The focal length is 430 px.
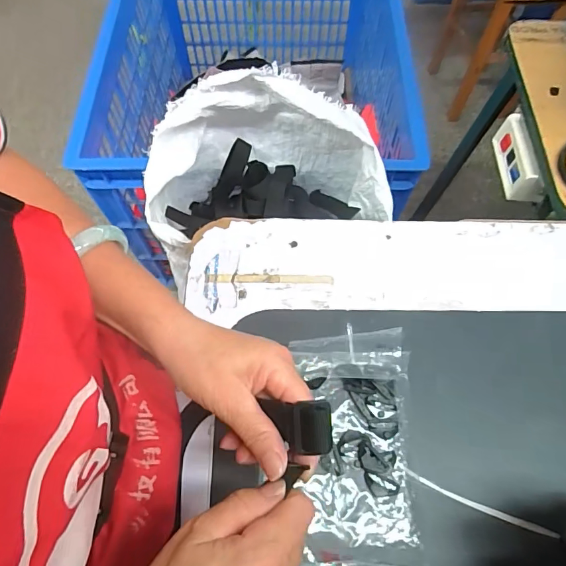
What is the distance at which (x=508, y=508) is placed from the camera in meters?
0.361

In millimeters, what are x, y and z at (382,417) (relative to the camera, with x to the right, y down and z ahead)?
(90, 122, 387)

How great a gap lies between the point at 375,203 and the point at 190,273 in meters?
0.271

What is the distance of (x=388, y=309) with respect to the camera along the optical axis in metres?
0.438

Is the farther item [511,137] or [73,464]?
[511,137]

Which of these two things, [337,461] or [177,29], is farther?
[177,29]

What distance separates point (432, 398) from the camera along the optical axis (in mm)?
402

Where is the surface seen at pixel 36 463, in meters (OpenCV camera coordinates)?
(-0.113, 0.083, 0.196)

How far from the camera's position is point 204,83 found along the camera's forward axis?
578mm

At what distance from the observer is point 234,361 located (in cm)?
27.2

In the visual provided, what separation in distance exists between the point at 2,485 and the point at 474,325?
0.399 metres

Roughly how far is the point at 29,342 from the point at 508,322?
41.4 centimetres

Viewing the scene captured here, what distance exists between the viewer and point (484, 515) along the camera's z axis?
14.12 inches

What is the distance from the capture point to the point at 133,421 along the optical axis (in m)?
0.329

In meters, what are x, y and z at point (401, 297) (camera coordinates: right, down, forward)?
(0.123, 0.015, 0.444)

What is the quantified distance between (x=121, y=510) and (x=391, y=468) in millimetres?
218

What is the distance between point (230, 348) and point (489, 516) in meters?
0.270

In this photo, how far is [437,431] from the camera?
0.389 m

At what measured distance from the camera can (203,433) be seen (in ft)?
1.247

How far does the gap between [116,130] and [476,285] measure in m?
0.772

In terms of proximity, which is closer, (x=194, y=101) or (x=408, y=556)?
(x=408, y=556)

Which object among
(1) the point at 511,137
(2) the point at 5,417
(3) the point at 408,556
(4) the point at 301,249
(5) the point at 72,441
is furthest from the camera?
(1) the point at 511,137

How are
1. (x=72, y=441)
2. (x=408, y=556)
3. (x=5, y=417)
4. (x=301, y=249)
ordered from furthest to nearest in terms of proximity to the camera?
(x=301, y=249), (x=408, y=556), (x=72, y=441), (x=5, y=417)
